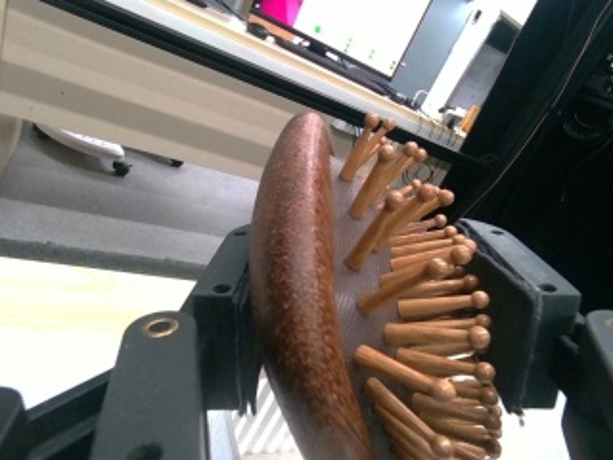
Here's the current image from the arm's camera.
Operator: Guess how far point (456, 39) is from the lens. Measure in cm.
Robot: 497.2 cm
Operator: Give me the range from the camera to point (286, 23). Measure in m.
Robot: 1.492 m
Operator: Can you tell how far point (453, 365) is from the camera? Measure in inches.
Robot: 3.1 in
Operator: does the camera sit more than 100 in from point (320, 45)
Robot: No
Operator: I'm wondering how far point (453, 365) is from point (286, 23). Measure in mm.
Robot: 1611 mm
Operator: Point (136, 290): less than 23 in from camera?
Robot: Yes
